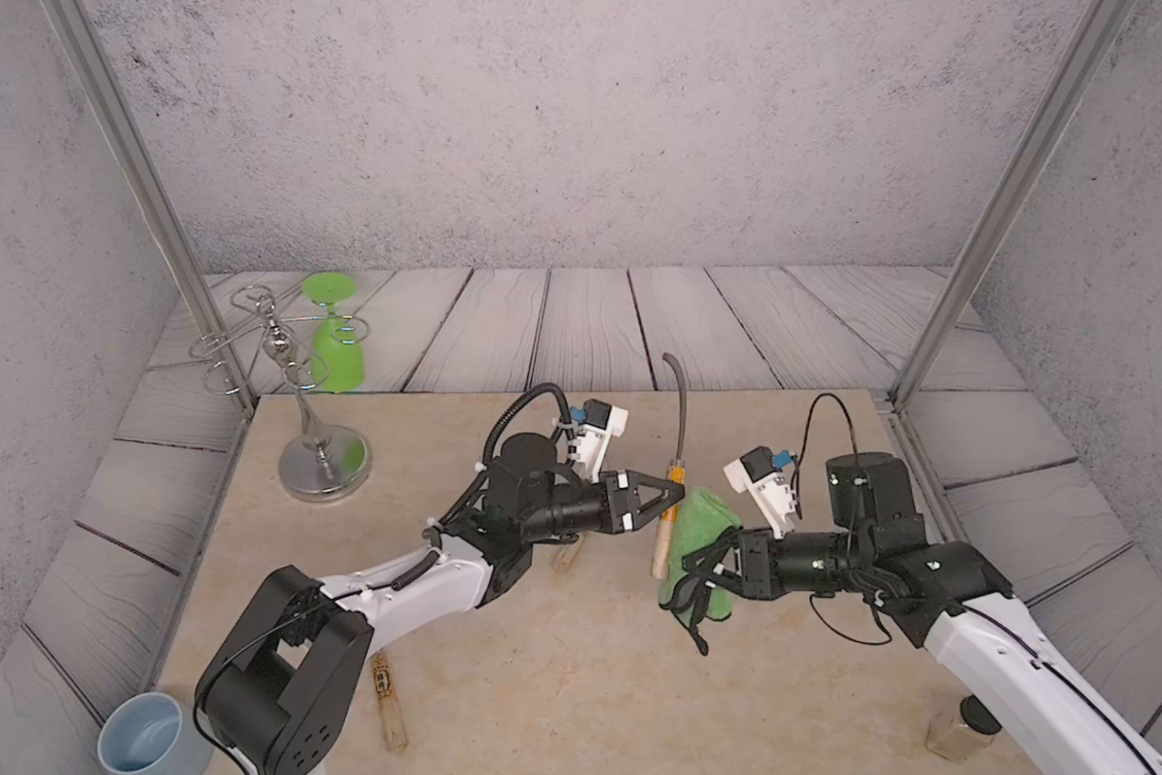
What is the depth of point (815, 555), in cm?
64.2
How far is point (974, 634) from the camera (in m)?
0.503
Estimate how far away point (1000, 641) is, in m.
0.495
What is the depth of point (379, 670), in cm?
89.4
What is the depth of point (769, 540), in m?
0.654
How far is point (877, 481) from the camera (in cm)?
58.7
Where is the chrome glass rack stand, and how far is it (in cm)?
(329, 465), 113.5 cm
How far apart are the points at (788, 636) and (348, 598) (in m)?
0.660
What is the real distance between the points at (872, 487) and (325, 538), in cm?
77.4
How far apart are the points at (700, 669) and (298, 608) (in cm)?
57.9
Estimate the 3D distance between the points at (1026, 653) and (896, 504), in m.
0.147
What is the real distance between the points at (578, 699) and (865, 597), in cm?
42.3
